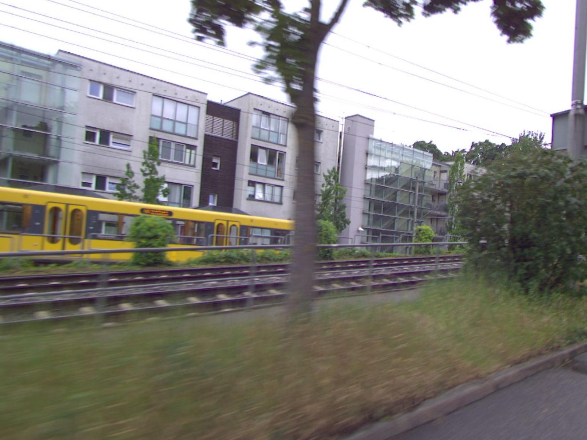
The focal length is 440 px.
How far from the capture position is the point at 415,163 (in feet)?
147

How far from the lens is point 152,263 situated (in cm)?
1394

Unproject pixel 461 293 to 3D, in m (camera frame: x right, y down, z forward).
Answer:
(2.33, 0.98, 5.94)

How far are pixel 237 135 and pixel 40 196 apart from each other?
18653mm

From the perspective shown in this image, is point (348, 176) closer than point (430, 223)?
No

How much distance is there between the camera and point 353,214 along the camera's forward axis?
39781 millimetres

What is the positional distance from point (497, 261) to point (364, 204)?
34.1 m

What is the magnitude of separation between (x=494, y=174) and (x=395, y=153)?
141 ft

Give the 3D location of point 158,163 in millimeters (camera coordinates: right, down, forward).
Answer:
(-8945, -3619, 30028)

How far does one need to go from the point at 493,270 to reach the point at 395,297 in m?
1.83

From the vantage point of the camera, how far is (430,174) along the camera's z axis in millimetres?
52008

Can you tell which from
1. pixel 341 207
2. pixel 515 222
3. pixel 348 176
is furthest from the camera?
pixel 348 176

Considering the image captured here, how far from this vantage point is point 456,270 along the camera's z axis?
6578 millimetres

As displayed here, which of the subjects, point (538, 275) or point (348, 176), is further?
point (348, 176)

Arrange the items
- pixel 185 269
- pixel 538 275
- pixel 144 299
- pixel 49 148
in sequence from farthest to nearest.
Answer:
pixel 49 148
pixel 185 269
pixel 144 299
pixel 538 275

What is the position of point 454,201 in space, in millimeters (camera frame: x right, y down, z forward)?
(2751, -314, 7367)

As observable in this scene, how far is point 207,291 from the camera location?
9.52 meters

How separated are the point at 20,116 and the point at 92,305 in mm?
24818

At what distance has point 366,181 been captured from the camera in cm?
4079

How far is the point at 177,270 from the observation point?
12774mm

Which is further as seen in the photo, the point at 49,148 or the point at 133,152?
the point at 133,152

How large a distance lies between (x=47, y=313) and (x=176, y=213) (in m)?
13.9

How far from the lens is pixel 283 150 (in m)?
36.1
